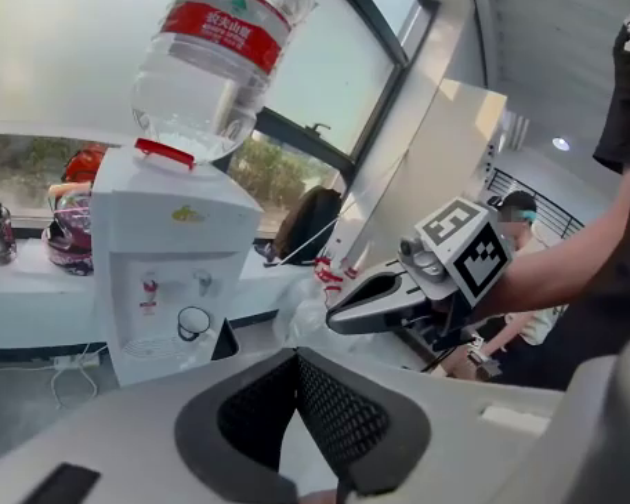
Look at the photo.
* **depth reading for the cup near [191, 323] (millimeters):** 481
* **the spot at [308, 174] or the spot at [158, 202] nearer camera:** spot at [158, 202]
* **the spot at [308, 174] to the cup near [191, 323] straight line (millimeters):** 1159
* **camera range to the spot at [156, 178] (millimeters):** 274
